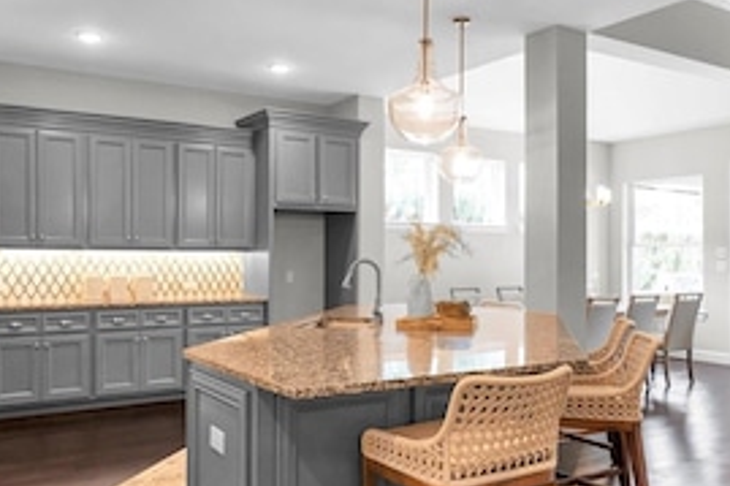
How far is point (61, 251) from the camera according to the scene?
20.1 feet

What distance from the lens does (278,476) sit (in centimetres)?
250

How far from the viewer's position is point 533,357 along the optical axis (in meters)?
2.84

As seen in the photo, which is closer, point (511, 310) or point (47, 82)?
point (511, 310)

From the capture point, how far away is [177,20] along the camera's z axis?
4944 mm

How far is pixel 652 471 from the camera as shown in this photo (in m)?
4.43

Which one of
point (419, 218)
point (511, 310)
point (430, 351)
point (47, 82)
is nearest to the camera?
point (430, 351)

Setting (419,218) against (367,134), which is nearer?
(367,134)

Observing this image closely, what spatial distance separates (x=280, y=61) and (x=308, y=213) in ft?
5.94

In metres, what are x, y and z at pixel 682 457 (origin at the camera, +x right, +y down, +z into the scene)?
(2.01, 1.35, 4.74)

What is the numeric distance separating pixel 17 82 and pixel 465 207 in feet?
17.1

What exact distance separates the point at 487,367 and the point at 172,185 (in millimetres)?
4561

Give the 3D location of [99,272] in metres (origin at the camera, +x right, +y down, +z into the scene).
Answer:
(-2.34, 0.26, 6.53)

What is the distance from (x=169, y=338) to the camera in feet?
21.0

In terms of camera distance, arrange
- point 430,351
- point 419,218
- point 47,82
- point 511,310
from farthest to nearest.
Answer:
point 419,218 → point 47,82 → point 511,310 → point 430,351

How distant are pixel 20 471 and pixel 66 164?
2.58 m

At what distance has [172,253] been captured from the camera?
689 cm

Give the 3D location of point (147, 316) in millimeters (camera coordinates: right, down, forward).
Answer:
(-1836, 617, 6272)

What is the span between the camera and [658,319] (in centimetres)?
694

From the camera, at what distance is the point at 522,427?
2.37 metres

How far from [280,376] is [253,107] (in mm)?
5296

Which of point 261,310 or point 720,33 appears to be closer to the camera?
point 720,33

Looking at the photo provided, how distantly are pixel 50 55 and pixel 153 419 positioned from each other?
296 centimetres
